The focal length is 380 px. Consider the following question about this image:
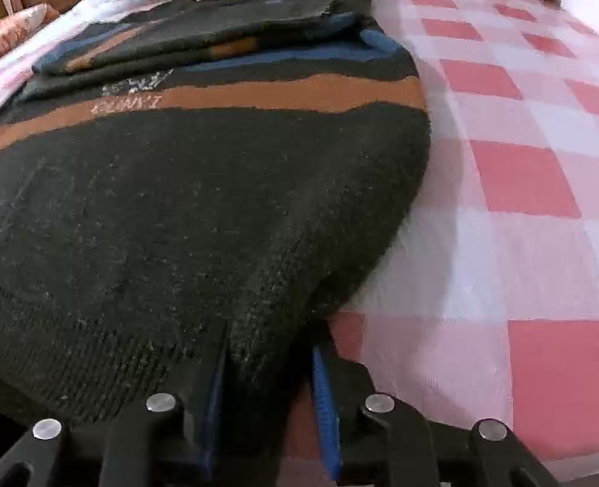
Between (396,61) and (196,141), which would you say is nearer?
(196,141)

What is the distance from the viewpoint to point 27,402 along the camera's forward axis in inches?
4.44

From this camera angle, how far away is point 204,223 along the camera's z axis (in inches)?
6.21

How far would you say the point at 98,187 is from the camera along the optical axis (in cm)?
18.3

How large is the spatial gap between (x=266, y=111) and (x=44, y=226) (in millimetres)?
142

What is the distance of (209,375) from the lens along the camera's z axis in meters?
0.089

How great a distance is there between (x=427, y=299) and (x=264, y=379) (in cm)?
6.5

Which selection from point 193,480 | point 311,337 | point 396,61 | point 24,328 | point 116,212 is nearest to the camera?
point 193,480

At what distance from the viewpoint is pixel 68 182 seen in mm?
190

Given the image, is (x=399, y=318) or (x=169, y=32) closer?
(x=399, y=318)

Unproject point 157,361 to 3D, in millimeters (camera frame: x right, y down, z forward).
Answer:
(-49, 42, 120)

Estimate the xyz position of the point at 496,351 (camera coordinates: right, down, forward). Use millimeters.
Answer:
(69, 38, 115)

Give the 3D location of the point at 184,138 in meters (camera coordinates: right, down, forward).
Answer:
(-0.065, -0.059, 0.200)

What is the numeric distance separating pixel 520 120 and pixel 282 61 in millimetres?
168

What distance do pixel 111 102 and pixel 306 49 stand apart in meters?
0.155

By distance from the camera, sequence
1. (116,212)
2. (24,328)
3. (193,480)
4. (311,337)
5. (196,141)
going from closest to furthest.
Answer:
(193,480), (311,337), (24,328), (116,212), (196,141)

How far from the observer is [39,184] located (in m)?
0.196

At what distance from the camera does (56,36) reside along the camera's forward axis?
825mm

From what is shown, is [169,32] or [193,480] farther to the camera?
[169,32]

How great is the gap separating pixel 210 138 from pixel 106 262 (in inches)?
3.52

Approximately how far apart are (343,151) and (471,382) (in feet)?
0.364

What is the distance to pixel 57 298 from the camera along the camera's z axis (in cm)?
14.0

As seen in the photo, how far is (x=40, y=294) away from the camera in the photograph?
0.142 metres
